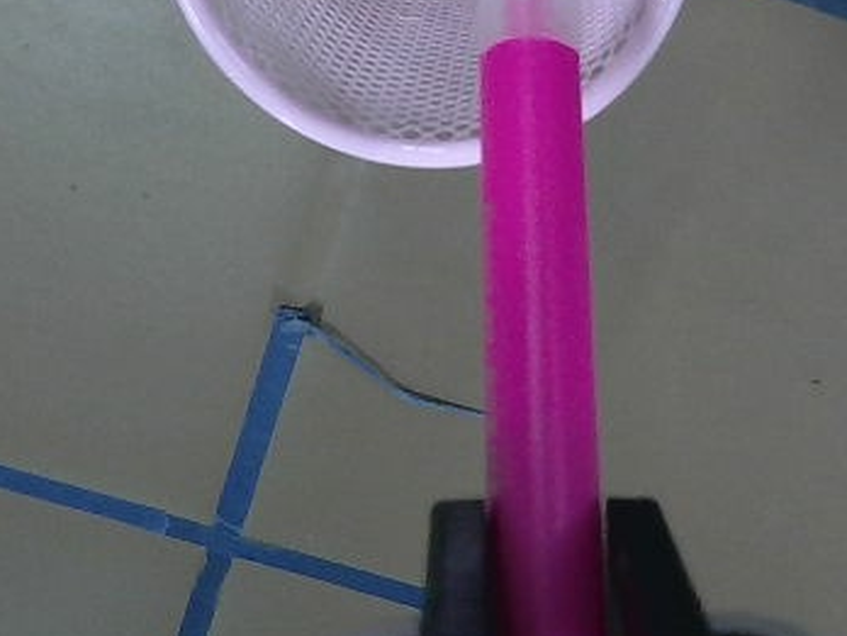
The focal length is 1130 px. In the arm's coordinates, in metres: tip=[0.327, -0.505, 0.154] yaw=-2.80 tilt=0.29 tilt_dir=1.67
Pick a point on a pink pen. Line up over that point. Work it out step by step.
Pink pen: at (546, 510)
Where the gripper would land: (545, 571)
Offset right in the image ≈ 0.000 m
Offset up in the image ≈ 0.018 m
Image right, in the arm's axes = (cos(yaw), sin(yaw)) = (cos(-2.80), sin(-2.80)) = (-0.942, -0.335)
Image up, in the arm's axes = (-sin(yaw), cos(yaw)) = (0.335, -0.942)
Move = offset right × image right + offset up × image up = 0.000 × (-0.942, -0.335) + 0.018 × (0.335, -0.942) = (0.006, -0.017) m
New position = tip + move = (0.327, -0.505) + (0.006, -0.017) = (0.333, -0.522) m
Length of the move = √(0.006² + (-0.017)²) = 0.018 m
Lined up before moving (within 0.02 m)? 0.018 < 0.02, so yes
